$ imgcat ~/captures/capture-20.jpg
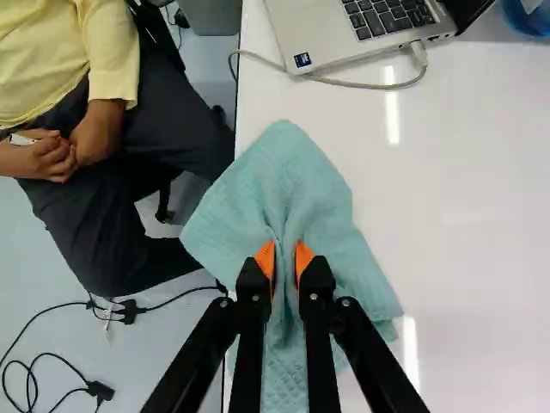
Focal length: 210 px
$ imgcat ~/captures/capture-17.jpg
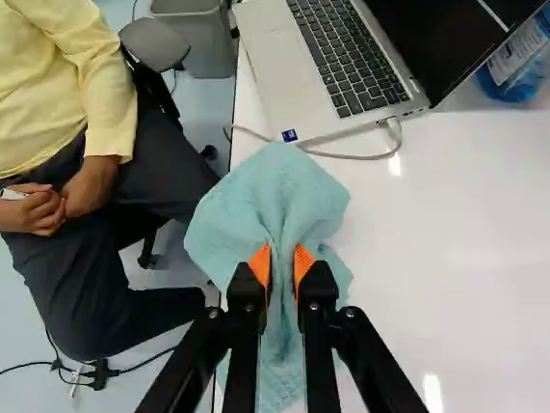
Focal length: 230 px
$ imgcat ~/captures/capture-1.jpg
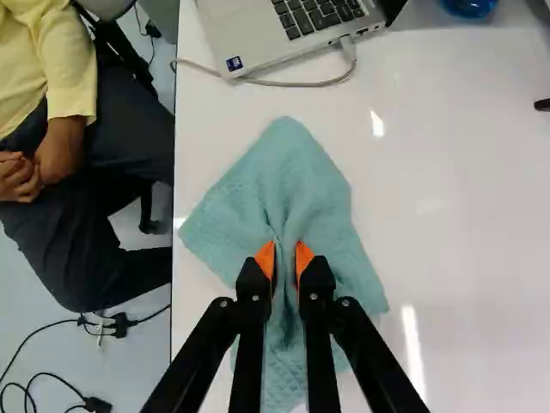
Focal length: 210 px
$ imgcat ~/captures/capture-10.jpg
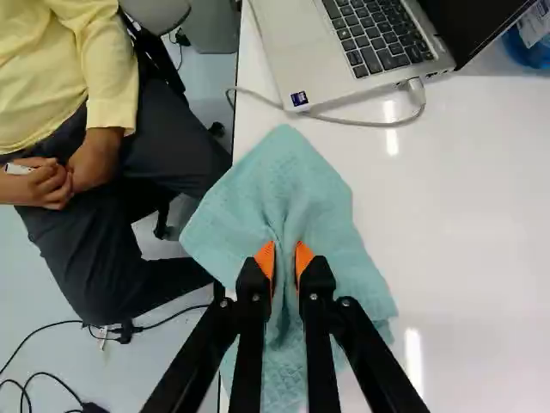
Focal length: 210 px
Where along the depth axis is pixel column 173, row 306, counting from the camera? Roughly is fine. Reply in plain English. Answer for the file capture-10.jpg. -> Maybe 38 in.
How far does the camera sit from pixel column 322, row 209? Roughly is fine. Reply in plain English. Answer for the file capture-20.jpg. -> Around 8 in.
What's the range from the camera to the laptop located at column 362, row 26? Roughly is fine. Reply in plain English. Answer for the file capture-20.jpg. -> About 10 in from the camera.
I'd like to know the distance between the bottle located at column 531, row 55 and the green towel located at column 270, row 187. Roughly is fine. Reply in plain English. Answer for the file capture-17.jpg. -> Best guess: 14 in.
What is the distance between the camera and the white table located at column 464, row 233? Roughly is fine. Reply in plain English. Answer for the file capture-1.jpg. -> 8 in, roughly.
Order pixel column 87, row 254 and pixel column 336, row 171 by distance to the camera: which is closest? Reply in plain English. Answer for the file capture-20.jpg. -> I'd say pixel column 336, row 171.
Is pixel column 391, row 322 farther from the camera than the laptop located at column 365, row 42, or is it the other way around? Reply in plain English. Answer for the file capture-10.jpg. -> The laptop located at column 365, row 42, I'd say.
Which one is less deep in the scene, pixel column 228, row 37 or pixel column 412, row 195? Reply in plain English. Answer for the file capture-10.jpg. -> Looks like pixel column 412, row 195.
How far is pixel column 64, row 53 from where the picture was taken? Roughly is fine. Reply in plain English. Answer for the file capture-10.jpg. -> It's about 15 in away.
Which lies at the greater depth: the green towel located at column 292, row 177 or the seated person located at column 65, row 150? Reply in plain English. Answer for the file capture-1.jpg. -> The seated person, by depth.
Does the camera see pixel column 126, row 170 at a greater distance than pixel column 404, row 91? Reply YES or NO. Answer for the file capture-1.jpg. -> YES
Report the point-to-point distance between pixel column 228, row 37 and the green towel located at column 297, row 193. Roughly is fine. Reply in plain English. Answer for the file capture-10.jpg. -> 56 in or so.
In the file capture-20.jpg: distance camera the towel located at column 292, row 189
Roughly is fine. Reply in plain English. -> 8 in or so.
